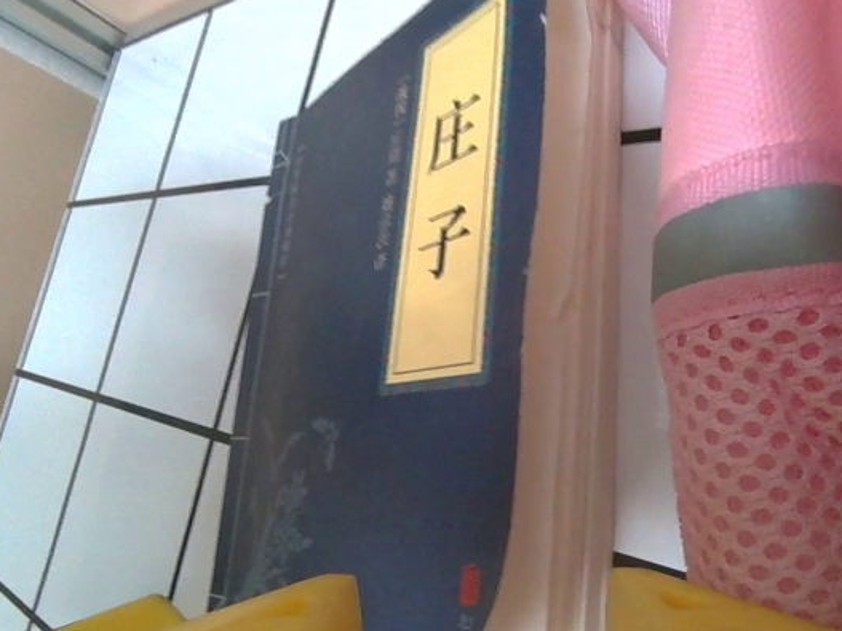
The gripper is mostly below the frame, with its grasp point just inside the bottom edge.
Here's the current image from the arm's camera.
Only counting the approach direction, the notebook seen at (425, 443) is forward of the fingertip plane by 1.8 in.
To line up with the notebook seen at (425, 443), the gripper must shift left.
